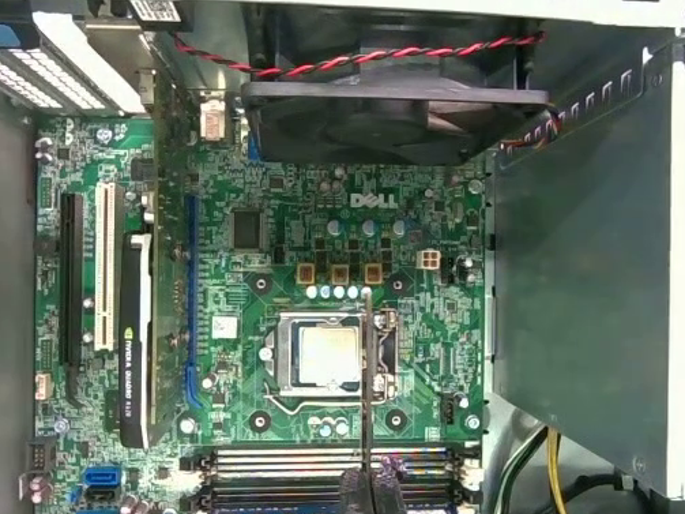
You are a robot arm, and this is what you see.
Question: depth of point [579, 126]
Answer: Point [579, 126] sits about 8.7 inches away.

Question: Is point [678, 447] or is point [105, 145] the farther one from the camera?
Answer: Point [105, 145] is further away.

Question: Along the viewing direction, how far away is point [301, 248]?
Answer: Roughly 11.6 inches from the viewpoint.

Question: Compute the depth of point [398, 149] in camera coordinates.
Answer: Approximately 9.2 inches.

